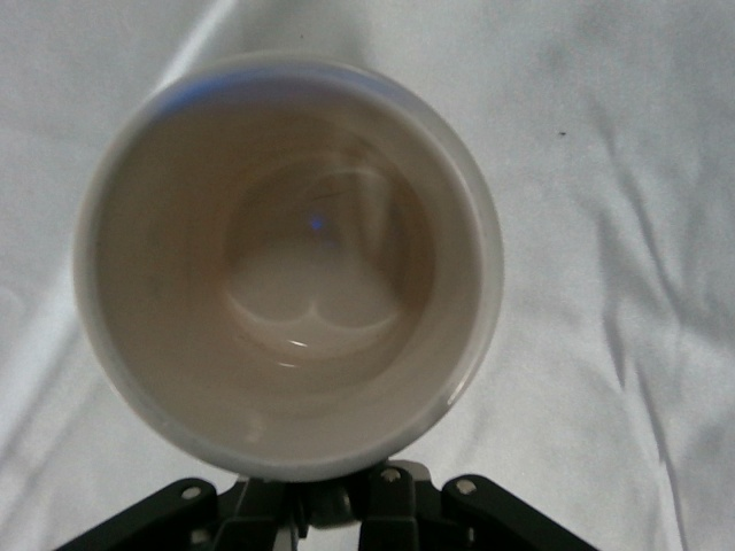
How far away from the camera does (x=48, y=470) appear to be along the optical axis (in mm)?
231

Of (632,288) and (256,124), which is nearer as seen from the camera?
(256,124)

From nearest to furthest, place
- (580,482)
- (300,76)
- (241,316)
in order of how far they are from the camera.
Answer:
1. (300,76)
2. (241,316)
3. (580,482)

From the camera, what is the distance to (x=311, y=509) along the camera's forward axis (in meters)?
0.123

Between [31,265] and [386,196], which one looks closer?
[386,196]

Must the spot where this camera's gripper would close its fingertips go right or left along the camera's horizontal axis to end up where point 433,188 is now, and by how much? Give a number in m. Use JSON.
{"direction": "right", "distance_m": 0.036}

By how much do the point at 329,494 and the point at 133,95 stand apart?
0.667 ft

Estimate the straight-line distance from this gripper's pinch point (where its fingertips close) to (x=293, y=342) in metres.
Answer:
0.042

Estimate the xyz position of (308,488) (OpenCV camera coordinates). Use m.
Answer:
(-0.017, 0.059, 0.124)

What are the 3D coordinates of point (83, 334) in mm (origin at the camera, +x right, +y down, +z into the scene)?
(-147, 29, 225)

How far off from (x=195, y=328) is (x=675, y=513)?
259 mm

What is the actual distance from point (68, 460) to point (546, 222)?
0.275m

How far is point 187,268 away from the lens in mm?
155

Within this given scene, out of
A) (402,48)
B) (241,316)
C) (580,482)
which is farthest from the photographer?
(580,482)

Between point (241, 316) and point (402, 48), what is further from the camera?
point (402, 48)

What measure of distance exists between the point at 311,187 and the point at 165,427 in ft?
0.341

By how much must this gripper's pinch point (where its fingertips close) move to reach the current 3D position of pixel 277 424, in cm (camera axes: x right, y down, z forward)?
(-1.5, -1.9, -4.0)

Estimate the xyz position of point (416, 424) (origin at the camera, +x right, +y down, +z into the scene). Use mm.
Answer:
(12, 39, 119)

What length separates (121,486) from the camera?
0.232 metres

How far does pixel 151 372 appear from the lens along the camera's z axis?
11.9 cm

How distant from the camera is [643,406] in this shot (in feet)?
0.747

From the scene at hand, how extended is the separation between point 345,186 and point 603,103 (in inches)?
5.38

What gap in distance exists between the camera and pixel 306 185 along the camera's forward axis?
0.580 ft

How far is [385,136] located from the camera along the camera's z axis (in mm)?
172

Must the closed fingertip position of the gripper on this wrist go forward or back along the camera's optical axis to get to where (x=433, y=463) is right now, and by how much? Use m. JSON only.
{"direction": "forward", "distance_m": 0.067}

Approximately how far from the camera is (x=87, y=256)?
0.115 m

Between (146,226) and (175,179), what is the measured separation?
17 millimetres
